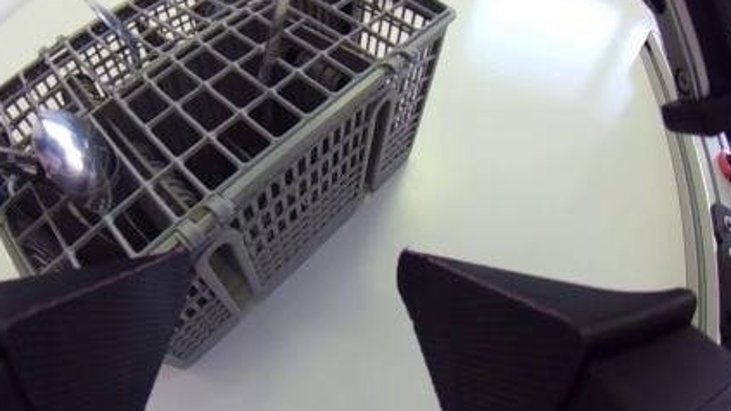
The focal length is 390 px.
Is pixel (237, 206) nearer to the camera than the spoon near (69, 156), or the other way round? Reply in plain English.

The spoon near (69, 156) is nearer the lens.

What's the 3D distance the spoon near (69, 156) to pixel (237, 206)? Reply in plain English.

Somewhere around 56 mm.

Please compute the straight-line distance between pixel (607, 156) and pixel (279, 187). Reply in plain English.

301 mm or so.

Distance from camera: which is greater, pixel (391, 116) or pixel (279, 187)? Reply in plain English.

I think pixel (391, 116).

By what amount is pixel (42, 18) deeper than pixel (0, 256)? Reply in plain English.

By about 147 mm.

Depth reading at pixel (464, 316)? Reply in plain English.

I'd estimate 77 mm.

